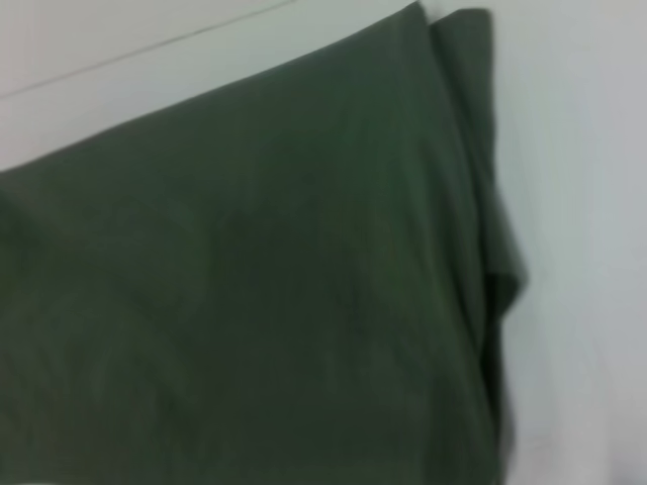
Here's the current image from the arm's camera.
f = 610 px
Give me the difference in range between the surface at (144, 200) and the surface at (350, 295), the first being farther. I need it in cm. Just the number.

10.6

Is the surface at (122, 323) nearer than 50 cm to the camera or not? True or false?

true

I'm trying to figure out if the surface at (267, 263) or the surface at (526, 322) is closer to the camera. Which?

surface at (526, 322)

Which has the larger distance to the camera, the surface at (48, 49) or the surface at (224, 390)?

surface at (48, 49)

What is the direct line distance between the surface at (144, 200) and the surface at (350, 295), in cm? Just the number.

17.6

